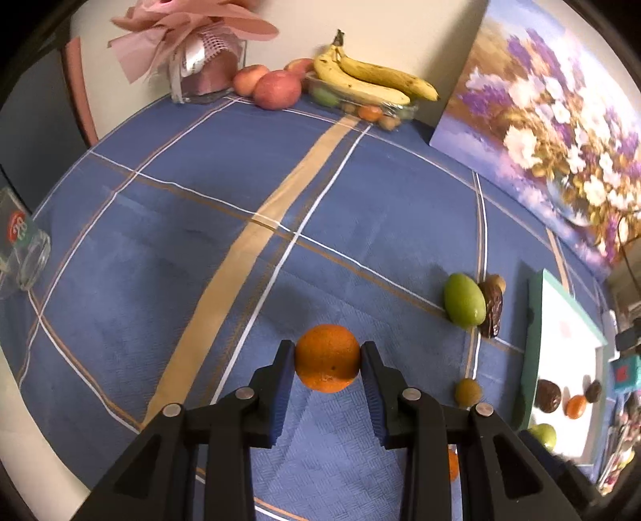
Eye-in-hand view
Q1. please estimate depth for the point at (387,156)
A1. about 29.2 centimeters

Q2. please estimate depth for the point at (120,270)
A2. about 16.8 centimeters

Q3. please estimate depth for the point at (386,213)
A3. about 24.4 centimeters

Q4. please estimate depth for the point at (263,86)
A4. about 27.5 centimeters

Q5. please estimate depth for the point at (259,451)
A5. about 13.4 centimeters

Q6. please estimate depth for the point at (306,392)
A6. about 15.9 centimeters

